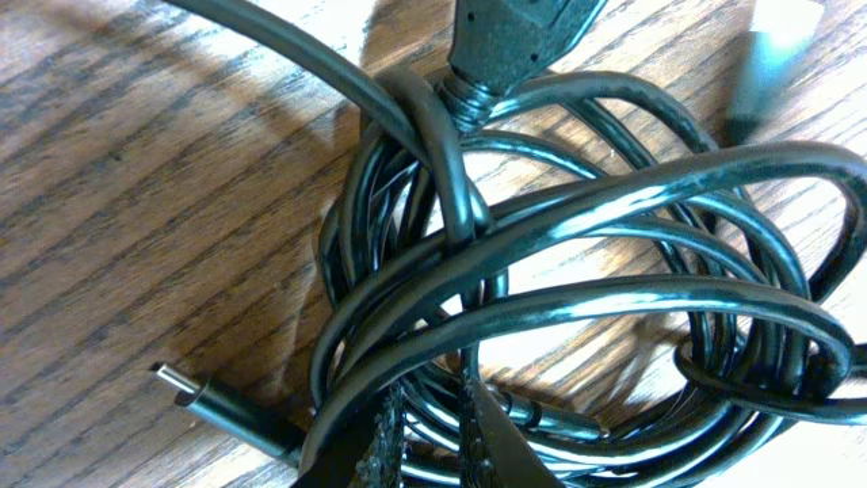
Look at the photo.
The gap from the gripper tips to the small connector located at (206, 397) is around 4 cm.
